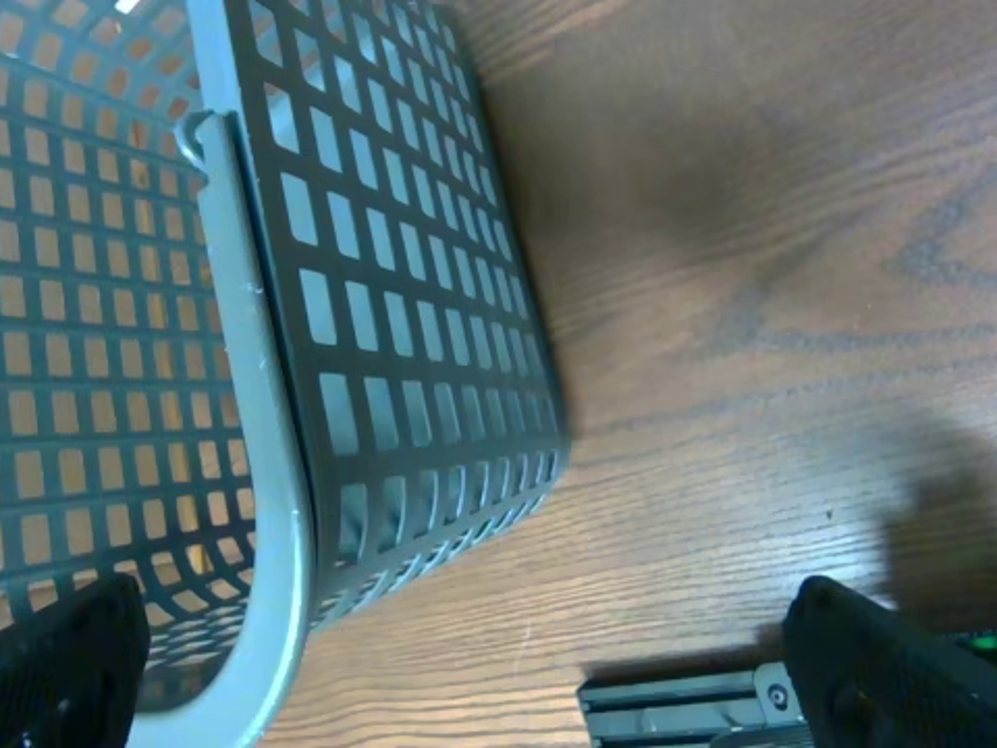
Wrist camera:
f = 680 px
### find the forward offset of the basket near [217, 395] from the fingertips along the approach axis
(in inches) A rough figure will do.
roughly 14 inches

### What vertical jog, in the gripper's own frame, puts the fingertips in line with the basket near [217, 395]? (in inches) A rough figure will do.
6 inches down

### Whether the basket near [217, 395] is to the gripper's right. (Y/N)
N

